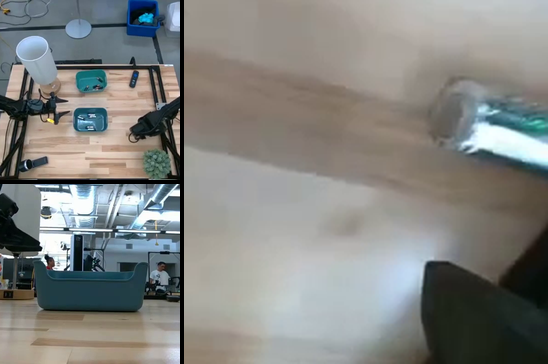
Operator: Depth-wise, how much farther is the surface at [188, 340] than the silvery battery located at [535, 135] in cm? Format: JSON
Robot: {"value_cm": 2.1}
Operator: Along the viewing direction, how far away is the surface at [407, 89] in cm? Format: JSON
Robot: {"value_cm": 12.0}
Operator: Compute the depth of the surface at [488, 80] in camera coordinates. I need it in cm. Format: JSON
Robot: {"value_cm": 12.6}
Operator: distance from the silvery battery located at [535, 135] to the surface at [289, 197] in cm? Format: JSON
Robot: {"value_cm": 5.1}
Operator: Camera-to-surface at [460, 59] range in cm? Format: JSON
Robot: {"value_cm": 12.0}
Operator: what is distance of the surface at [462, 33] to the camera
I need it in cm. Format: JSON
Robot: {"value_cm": 11.6}
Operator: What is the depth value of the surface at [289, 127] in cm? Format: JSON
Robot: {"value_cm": 11.6}
